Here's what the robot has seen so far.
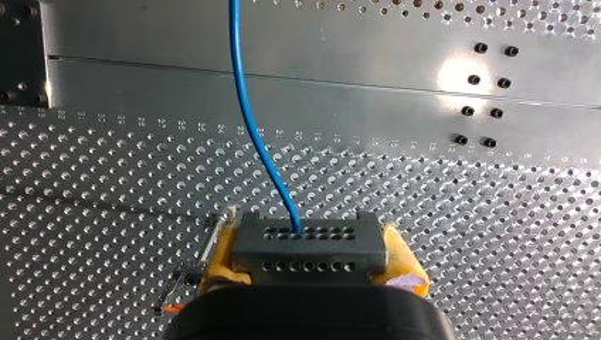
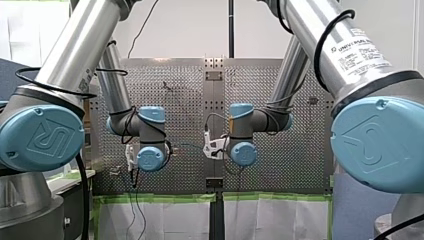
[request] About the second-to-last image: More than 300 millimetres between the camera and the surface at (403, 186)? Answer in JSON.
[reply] {"estimate": true}
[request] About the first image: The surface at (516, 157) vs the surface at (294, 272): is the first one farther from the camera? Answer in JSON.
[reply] {"estimate": true}
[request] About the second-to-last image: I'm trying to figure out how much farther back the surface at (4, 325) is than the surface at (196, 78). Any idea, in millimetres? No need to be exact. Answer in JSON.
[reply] {"estimate_mm": 86}
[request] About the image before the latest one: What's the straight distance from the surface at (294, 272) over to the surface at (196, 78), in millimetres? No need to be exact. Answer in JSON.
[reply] {"estimate_mm": 348}
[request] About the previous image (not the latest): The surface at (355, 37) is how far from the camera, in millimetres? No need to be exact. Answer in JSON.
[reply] {"estimate_mm": 410}
